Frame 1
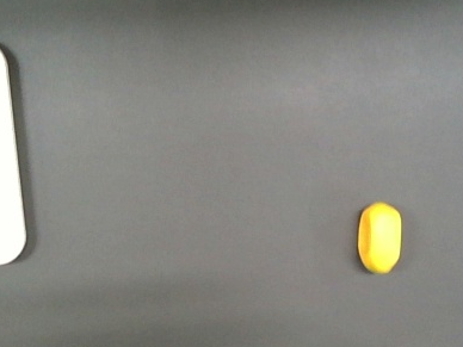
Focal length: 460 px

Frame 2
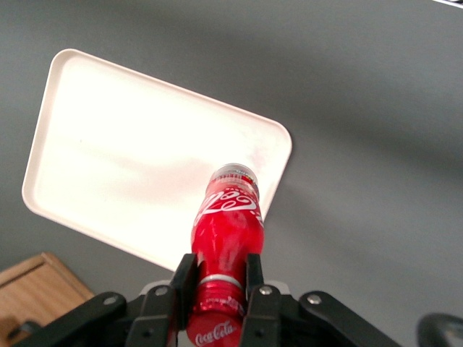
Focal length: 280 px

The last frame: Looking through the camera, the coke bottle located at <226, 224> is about 152 mm away.
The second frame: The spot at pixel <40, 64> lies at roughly 407 mm from the camera.
